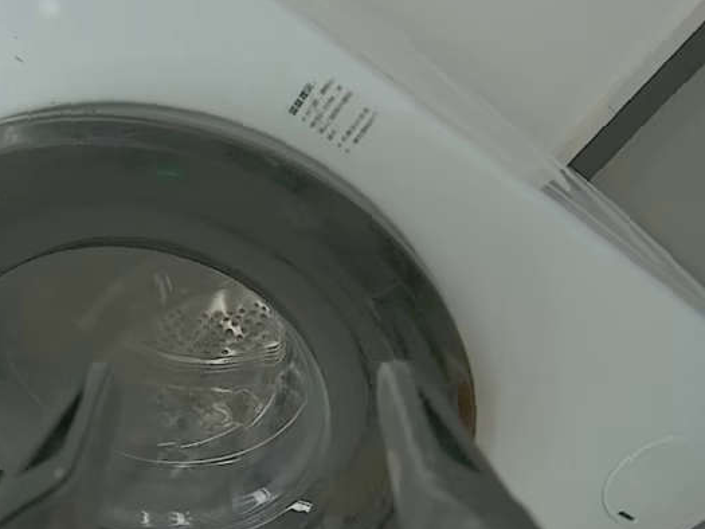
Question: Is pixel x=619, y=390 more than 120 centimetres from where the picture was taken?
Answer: No

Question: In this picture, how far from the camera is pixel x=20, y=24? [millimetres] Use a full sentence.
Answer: Relative to the camera, pixel x=20, y=24 sits at a depth of 366 millimetres.

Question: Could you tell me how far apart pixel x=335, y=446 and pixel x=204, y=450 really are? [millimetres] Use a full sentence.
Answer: Going straight from pixel x=335, y=446 to pixel x=204, y=450 covers 152 millimetres.

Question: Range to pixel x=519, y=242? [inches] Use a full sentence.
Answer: Pixel x=519, y=242 sits 17.8 inches from the camera.

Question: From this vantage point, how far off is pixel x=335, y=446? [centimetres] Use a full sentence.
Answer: The range from the camera to pixel x=335, y=446 is 50.9 centimetres.

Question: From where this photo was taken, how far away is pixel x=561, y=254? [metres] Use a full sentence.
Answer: Pixel x=561, y=254 lies at roughly 0.459 metres from the camera.

